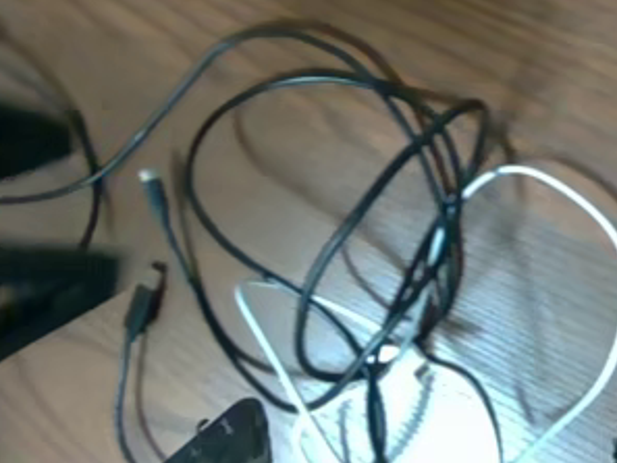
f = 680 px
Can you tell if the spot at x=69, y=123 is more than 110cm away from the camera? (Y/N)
N
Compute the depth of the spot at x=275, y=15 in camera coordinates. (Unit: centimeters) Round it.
37cm
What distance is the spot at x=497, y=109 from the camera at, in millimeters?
315mm
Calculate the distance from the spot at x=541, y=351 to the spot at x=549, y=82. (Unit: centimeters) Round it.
13cm
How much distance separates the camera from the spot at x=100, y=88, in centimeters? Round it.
44cm
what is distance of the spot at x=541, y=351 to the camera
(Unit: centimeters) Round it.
31cm
